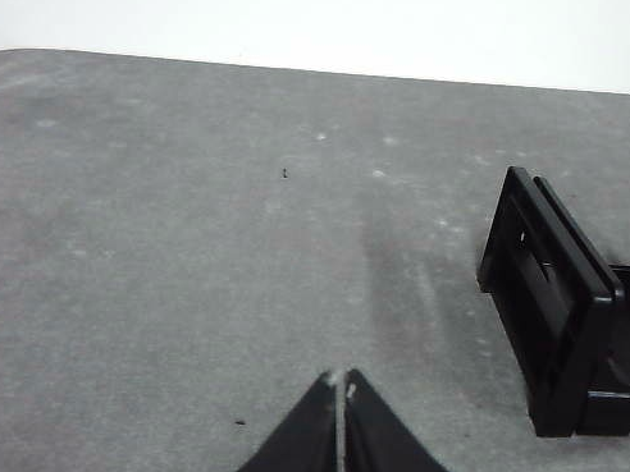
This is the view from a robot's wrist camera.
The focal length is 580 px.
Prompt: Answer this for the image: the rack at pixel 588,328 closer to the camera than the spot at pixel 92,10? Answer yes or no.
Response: Yes.

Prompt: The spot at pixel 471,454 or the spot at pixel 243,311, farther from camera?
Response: The spot at pixel 243,311.

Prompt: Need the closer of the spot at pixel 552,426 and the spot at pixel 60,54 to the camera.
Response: The spot at pixel 552,426.

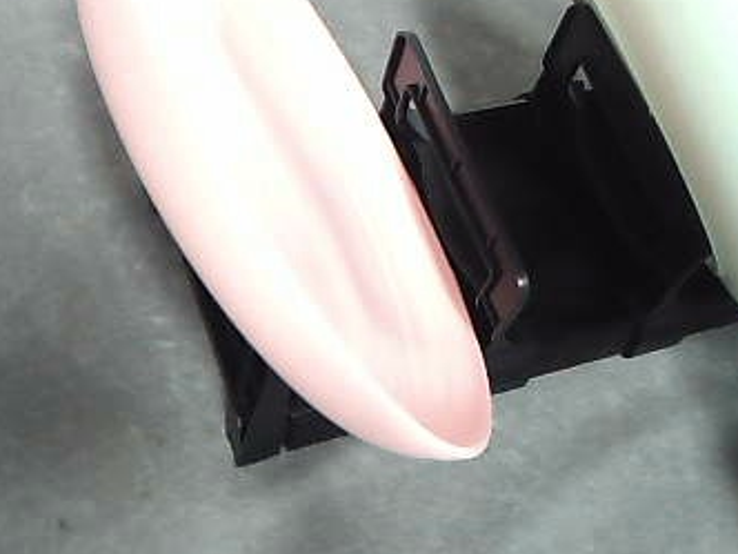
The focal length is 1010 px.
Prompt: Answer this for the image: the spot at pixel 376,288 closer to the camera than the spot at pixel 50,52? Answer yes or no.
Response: Yes.

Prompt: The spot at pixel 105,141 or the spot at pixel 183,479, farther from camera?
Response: The spot at pixel 105,141.

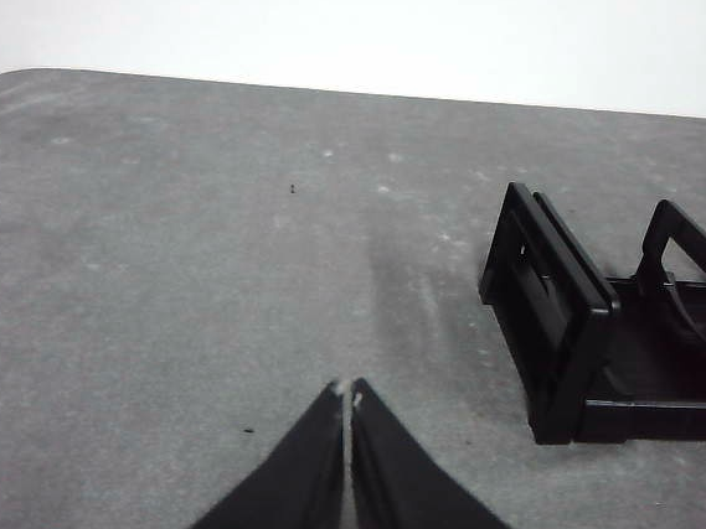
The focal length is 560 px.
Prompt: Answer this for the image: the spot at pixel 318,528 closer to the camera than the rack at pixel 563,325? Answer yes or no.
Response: Yes.

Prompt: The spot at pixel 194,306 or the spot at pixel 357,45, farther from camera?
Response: The spot at pixel 357,45.

